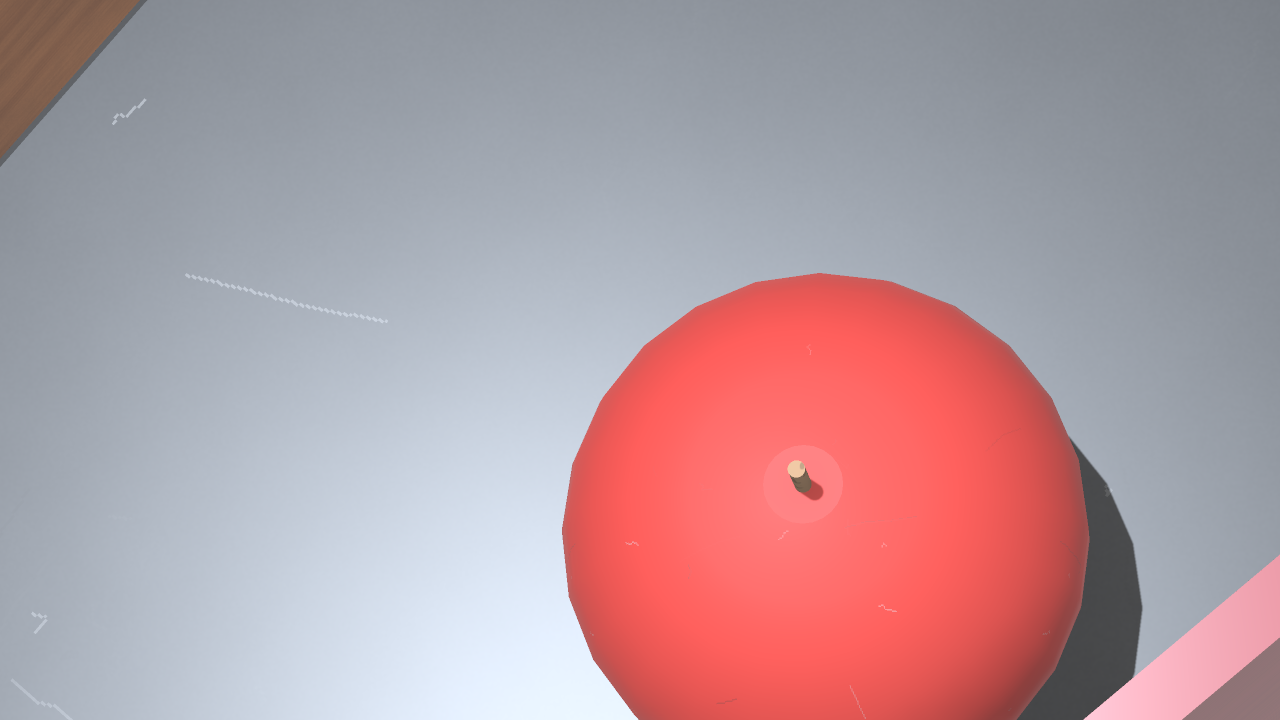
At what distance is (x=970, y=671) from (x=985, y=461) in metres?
0.031

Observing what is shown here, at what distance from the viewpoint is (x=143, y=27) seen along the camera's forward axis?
2.131 ft

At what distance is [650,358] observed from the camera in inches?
22.09

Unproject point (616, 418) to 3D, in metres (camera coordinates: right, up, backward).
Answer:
(-0.004, -0.009, -0.558)

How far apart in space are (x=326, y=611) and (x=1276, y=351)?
6.39 inches

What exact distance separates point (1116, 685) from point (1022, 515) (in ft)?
0.214

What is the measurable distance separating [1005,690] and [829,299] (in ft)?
0.209

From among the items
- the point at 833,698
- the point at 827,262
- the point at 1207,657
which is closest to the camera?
the point at 1207,657

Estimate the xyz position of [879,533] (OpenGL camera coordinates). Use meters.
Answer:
(0.034, -0.025, -0.536)

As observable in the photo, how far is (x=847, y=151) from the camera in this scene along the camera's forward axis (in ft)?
2.056

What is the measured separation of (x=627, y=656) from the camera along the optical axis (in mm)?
554

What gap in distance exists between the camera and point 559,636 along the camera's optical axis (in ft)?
2.011

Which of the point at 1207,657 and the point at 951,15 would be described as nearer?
the point at 1207,657

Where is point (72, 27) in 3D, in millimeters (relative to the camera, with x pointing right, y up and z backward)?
(-204, 119, -1335)

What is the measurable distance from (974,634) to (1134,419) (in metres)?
0.081

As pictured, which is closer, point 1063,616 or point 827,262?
point 1063,616

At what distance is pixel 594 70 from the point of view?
2.088ft

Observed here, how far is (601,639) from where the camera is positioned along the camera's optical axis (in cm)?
55.8

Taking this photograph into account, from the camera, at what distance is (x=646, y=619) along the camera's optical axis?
54.7cm

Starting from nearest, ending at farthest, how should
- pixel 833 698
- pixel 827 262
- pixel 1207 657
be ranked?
pixel 1207 657 < pixel 833 698 < pixel 827 262

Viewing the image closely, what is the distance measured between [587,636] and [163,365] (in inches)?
4.24

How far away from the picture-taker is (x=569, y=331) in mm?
626
